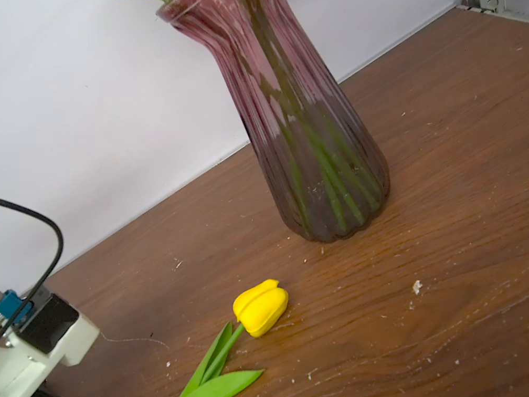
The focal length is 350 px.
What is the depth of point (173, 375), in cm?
32.6
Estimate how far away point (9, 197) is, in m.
0.65
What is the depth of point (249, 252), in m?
0.38
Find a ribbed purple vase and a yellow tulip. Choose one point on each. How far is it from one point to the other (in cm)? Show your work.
Ribbed purple vase: pixel (321, 158), depth ≈ 27.2 cm
Yellow tulip: pixel (258, 307), depth ≈ 28.8 cm
Difference in the image plane ≈ 12.0 cm
Depth difference = 28.8 − 27.2 = 1.6 cm
Straight-line distance = √(difference in the image plane² + depth difference²) = √(12.0² + 1.6²) = 12.1 cm
